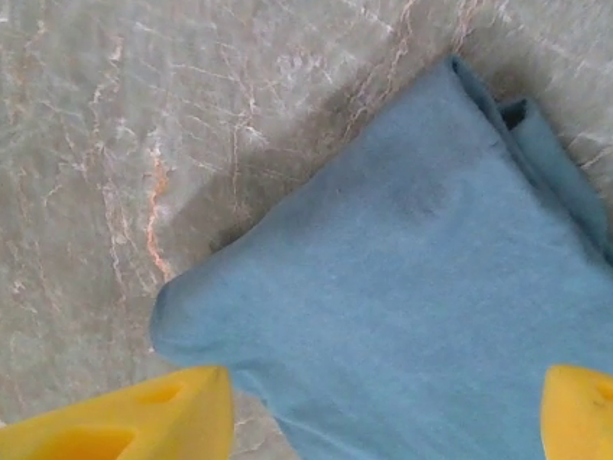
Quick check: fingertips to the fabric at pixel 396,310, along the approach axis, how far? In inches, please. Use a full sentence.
The fabric at pixel 396,310 lies ahead of the gripper tips, along the gripper axis, by 4.0 inches.

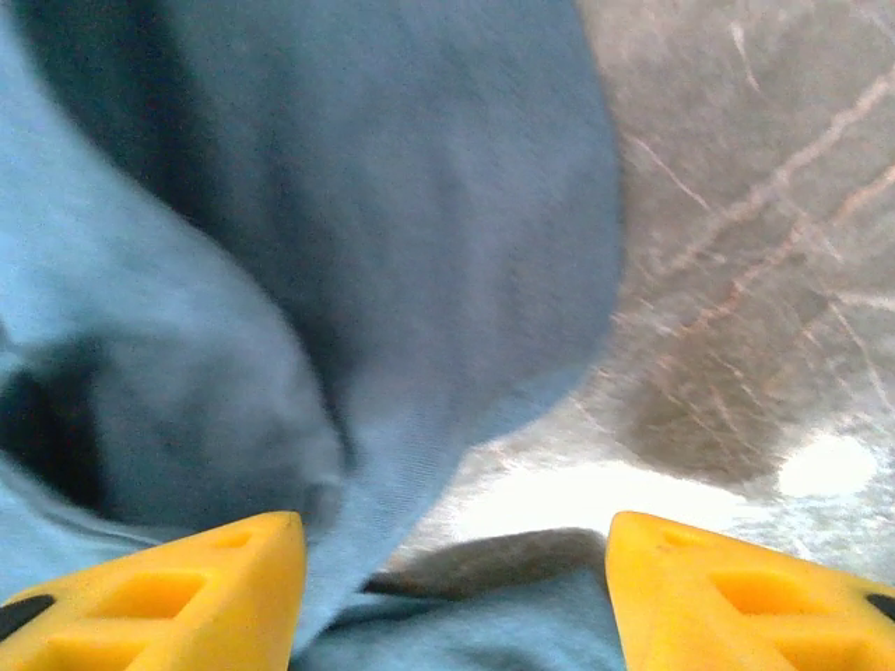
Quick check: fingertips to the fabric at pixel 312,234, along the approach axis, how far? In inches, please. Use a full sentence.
The fabric at pixel 312,234 lies ahead of the gripper tips, along the gripper axis, by 1.3 inches.

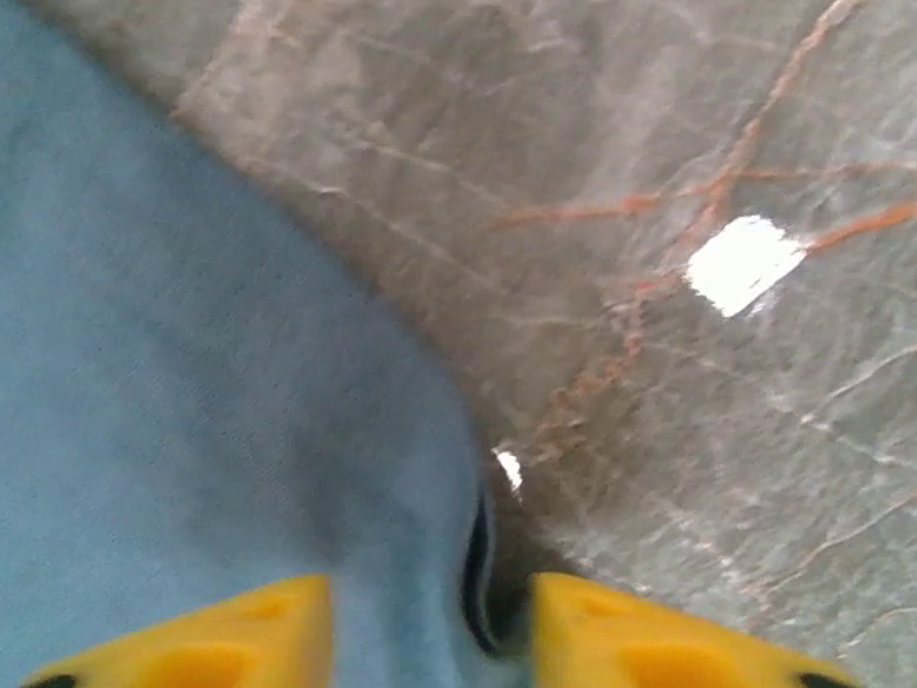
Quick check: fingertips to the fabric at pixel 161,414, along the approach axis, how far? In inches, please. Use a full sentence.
The fabric at pixel 161,414 lies ahead of the gripper tips, along the gripper axis, by 0.6 inches.

